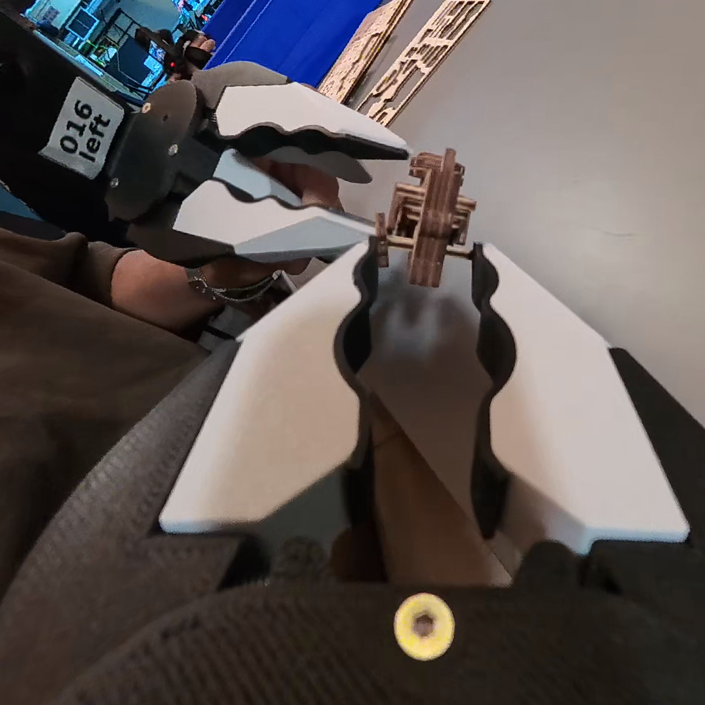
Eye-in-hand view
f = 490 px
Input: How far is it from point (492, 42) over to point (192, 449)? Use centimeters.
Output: Close to 37.0 centimeters.
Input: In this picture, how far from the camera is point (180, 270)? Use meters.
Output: Around 0.382 meters.
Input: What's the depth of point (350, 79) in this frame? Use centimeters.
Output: 49.4 centimeters.
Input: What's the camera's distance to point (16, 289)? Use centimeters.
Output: Point (16, 289) sits about 34.5 centimeters away.
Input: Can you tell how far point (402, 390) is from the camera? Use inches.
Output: Somewhere near 9.7 inches.
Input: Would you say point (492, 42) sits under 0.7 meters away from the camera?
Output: yes
